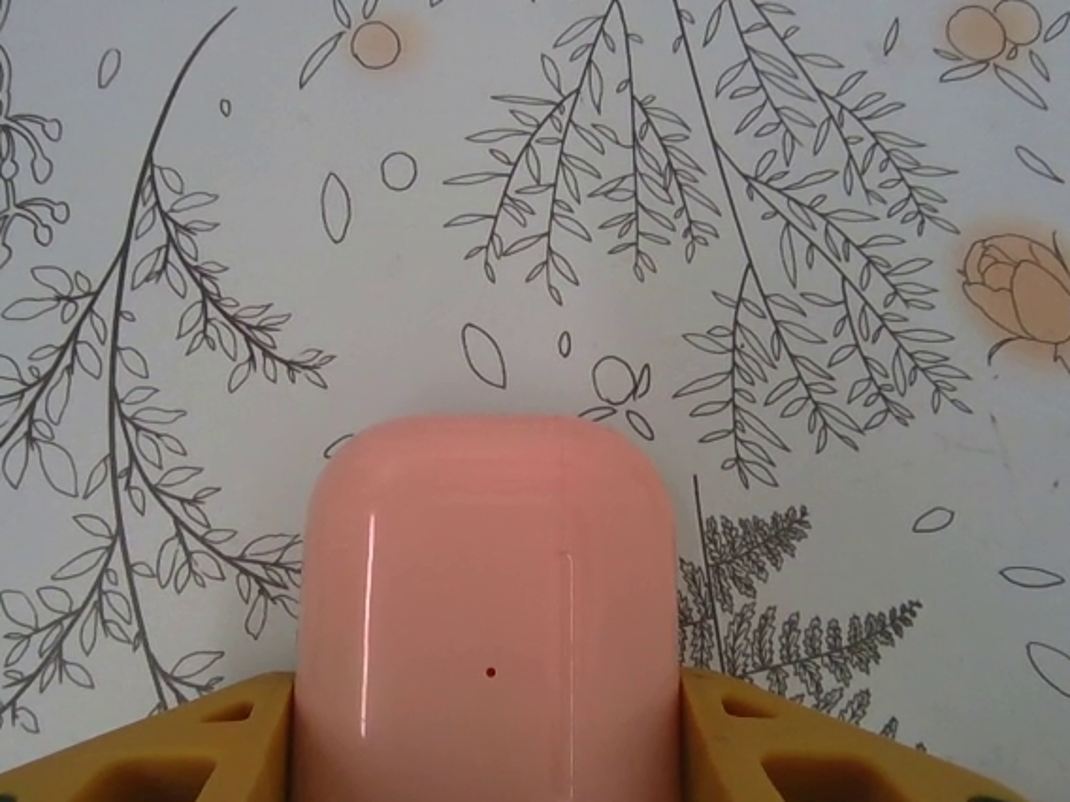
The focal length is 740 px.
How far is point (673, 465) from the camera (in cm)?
10.5
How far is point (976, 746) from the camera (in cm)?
9.9
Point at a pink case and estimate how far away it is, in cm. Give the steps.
Pixel: (486, 748)
Opposite edges: (298, 657), (675, 657)
Apparent size = 675 - 298 = 377 px
Physical size ≈ 4.3 cm
Depth = focal length * physical size / apparent size = 740 * 4.3 / 377 = 8.4 cm
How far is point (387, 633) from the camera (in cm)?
8.0
